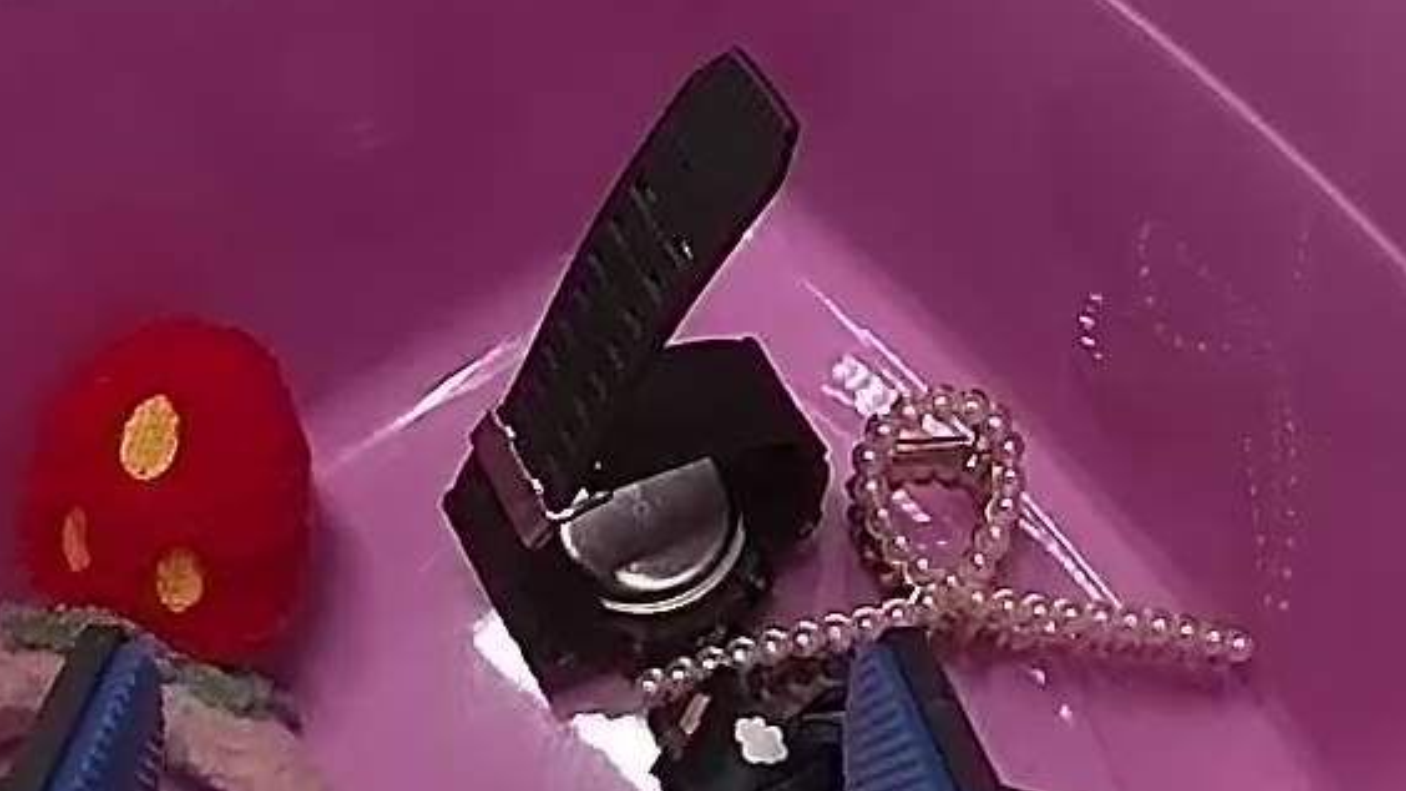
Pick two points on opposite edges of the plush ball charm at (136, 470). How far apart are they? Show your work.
Physical span ≈ 5.3 cm
Opposite edges: (36, 442), (309, 520)
Apparent span = sqrt((309 - 36)^2 + (520 - 442)^2) = 284 px
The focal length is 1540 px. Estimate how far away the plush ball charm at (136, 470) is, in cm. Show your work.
Depth = focal length * physical span / apparent span = 1540 * 5.3 / 284 = 28.7 cm
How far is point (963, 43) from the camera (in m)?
0.236
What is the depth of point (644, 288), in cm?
21.1
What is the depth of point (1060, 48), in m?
0.215
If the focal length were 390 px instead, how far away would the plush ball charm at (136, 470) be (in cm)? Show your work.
Depth = focal length * physical span / apparent span = 390 * 5.3 / 284 = 7.3 cm
